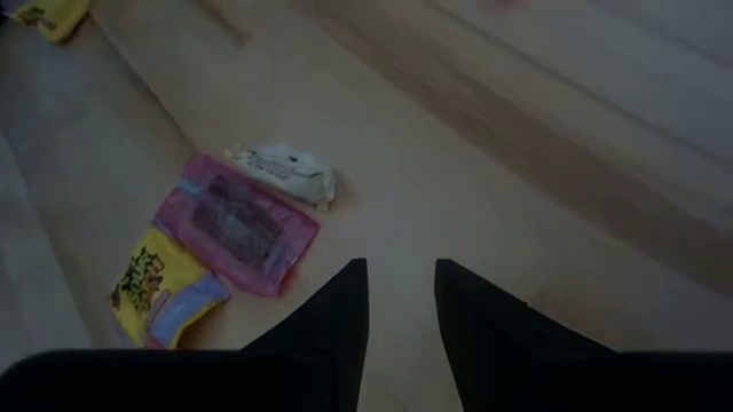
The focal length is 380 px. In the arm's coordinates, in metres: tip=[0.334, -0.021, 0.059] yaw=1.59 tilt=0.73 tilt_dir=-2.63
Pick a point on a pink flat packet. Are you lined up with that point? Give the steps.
Pink flat packet: pixel (235, 234)
Where the gripper would land, going straight down: (451, 287)
Offset right in the image: about -0.122 m
Offset up in the image: about 0.033 m
Image right, in the arm's axes = (cos(yaw), sin(yaw)) = (cos(1.59), sin(1.59)) = (-0.019, 1.000)
Image up, in the arm's axes = (-sin(yaw), cos(yaw)) = (-1.000, -0.019)
Move = offset right * image right + offset up * image up = -0.122 * (-0.019, 1.000) + 0.033 * (-1.000, -0.019) = (-0.031, -0.123) m
Target = tip + move = (0.334, -0.021) + (-0.031, -0.123) = (0.303, -0.144) m
Length of the move = sqrt((-0.031)^2 + (-0.123)^2) = 0.127 m
Lined up (within 0.02 m)? 0.127 >= 0.02, so no
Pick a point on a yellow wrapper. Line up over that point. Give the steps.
Yellow wrapper: pixel (155, 291)
Where the gripper would land, going straight down: (451, 287)
Offset right in the image: about -0.162 m
Offset up in the image: about 0.000 m
Image right, in the arm's axes = (cos(yaw), sin(yaw)) = (cos(1.59), sin(1.59)) = (-0.019, 1.000)
Image up, in the arm's axes = (-sin(yaw), cos(yaw)) = (-1.000, -0.019)
Move = offset right * image right + offset up * image up = -0.162 * (-0.019, 1.000) + 0.000 * (-1.000, -0.019) = (0.003, -0.162) m
Target = tip + move = (0.334, -0.021) + (0.003, -0.162) = (0.337, -0.183) m
Length of the move = sqrt(0.003^2 + (-0.162)^2) = 0.162 m
Lined up before the move (within 0.02 m)? 0.162 >= 0.02, so no
